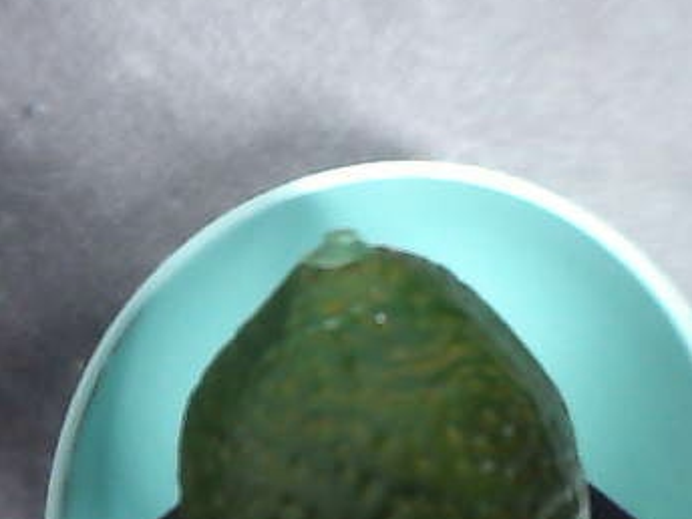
Depth reading at the avocado at (383, 505) (inches)? A rough figure will do. Reply in plain English.
The depth is 3 inches.

How far is the avocado at (383, 505) to the surface at (574, 15) (inches)? A rough figure will do. Reply in plain English.
I'd say 7 inches.

Which is closest to the camera between the surface at (361, 397) and the surface at (190, 93)? Reply in plain English.
The surface at (361, 397) sits closer.

Which object, the surface at (171, 312) or the surface at (604, 31), has more distance to the camera? Reply in plain English.
Farther: the surface at (604, 31)

How far away from the viewer does the surface at (574, 15) sit (inches)? A rough figure will do. Reply in plain English.
9 inches, roughly.

i need the depth for the surface at (326, 363)
Use inches. A rough figure will do. Reply in plain English.
Maybe 4 inches.

From where this photo was taken, how far away is the surface at (650, 202) (inches)? A rough figure will do. Reply in plain English.
The depth is 9 inches.

